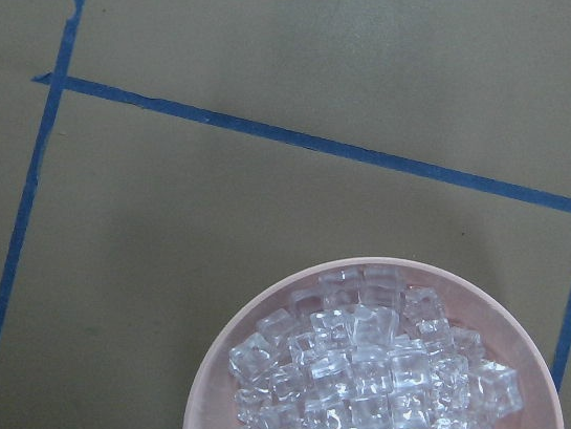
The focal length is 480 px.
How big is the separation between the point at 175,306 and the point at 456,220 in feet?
0.70

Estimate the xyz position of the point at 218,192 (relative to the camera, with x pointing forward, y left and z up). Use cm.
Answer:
(35.6, 4.9, 1.6)

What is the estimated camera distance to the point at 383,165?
35.0 cm

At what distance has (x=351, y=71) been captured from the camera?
0.35 metres

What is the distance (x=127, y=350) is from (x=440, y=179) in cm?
26.2

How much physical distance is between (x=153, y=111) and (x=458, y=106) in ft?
0.73

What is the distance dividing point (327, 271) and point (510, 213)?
16.4 cm

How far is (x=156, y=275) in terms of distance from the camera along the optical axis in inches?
14.19

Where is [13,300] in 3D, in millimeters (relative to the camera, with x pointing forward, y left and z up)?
(365, 202, -64)

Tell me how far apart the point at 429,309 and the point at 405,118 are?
0.452 feet

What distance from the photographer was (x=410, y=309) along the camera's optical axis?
0.30m

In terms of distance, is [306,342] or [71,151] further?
[71,151]

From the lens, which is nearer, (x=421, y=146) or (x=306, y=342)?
(x=306, y=342)

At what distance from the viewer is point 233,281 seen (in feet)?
1.17

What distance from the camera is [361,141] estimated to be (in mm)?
350

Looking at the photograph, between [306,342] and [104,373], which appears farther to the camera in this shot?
[104,373]

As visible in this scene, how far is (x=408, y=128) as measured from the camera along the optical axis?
0.35 metres

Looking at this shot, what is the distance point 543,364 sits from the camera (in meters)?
0.26

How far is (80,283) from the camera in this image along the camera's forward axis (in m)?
0.36

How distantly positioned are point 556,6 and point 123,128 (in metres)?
0.33

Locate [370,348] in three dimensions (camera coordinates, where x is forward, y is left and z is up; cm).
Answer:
(29.4, -5.1, -8.1)
